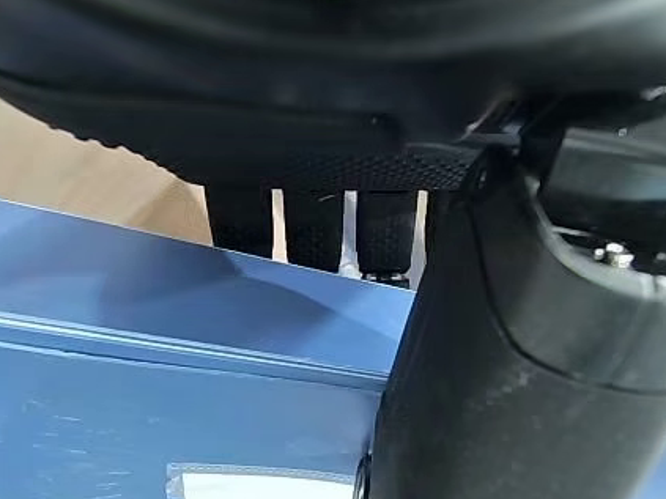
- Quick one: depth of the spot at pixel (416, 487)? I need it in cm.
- about 7.0 cm
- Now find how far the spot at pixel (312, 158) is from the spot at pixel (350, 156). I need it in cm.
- about 0.7 cm
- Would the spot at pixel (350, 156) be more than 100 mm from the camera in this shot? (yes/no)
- no
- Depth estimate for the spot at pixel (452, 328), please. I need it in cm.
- about 6.3 cm
